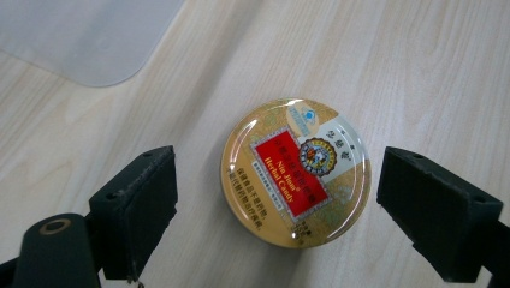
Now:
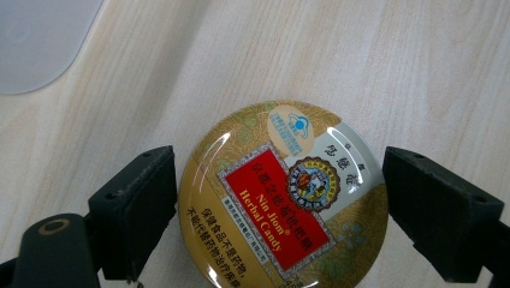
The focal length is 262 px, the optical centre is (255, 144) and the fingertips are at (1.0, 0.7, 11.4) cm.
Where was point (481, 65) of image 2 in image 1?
[444, 89]
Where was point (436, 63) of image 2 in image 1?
[410, 85]
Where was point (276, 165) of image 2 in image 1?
[291, 141]
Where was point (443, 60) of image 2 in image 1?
[415, 84]
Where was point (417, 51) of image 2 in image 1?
[396, 76]
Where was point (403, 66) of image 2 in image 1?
[386, 86]
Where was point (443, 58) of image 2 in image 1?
[415, 82]
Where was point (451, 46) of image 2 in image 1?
[421, 74]
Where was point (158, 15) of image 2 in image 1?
[207, 37]
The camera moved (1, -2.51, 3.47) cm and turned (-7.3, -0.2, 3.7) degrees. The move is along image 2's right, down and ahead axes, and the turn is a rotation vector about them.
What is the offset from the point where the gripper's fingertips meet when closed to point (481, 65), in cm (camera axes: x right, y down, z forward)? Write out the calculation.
In image 1: (444, 89)
Lens distortion: small
Corrected for the turn = (444, 89) rotated by (7.3, 0.2, -3.7) degrees = (448, 40)
Disparity in x = 448 - 481 = -33 px
Pixels from centre = 448 - 255 = 193 px
Depth = (focal length * move right - pixels from centre * move ahead) / disparity = (262 * 1 - 193 * 3.47) / (-33) = (262 - 669.71) / (-33) = -407.71 / (-33) = 12.4 cm
Right of the camera = (x - centre x) * depth / focal length = (481 - 255) * 12.4 / 262 = 10.7 cm
Down from the camera = (y - centre y) * depth / focal length = (65 - 144) * 12.4 / 262 = -3.7 cm
From the fingertips = (right, down, depth) - fingertips = (10.7, -3.7, 12.4) - (1.0, 0.7, 11.4) = (9.7, -4.4, 1.0) cm
Between the fingers? no
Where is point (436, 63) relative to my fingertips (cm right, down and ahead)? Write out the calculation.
In image 1: (410, 85)
Lens distortion: small
Corrected for the turn = (410, 85) rotated by (7.3, 0.2, -3.7) degrees = (412, 38)
Disparity in y = 38 - 63 = -25 px
Pixels from centre = 38 - 144 = -106 px
Depth = (focal length * move down - pixels from centre * move ahead) / disparity = (262 * (-2.51) - (-106) * 3.47) / (-25) = (-657.62 - (-367.82)) / (-25) = -289.8 / (-25) = 11.6 cm
Right of the camera = (x - centre x) * depth / focal length = (436 - 255) * 11.6 / 262 = 8.0 cm
Down from the camera = (y - centre y) * depth / focal length = (63 - 144) * 11.6 / 262 = -3.6 cm
From the fingertips = (right, down, depth) - fingertips = (8.0, -3.6, 11.6) - (1.0, 0.7, 11.4) = (7.0, -4.3, 0.2) cm
Between the fingers? no
